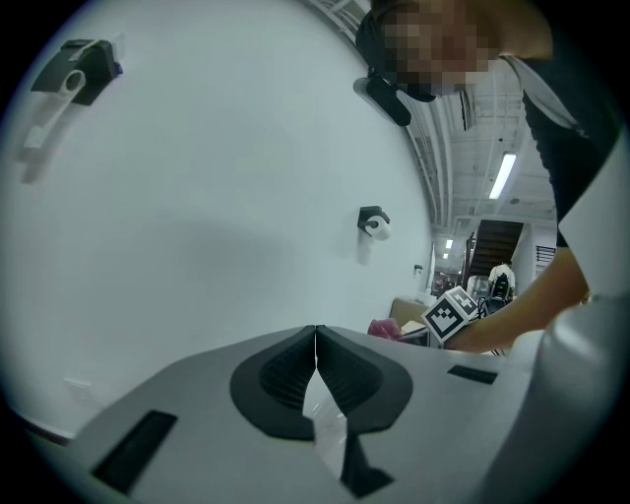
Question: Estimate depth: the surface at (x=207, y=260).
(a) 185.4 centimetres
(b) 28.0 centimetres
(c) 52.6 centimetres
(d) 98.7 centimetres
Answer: (b) 28.0 centimetres

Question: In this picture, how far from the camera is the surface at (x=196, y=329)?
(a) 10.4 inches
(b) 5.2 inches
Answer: (a) 10.4 inches

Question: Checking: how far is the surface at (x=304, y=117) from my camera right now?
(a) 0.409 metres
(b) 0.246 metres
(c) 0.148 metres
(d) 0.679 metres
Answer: (a) 0.409 metres

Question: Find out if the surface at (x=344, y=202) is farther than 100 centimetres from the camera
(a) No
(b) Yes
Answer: (a) No

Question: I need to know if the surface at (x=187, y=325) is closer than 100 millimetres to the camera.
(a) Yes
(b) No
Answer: (b) No

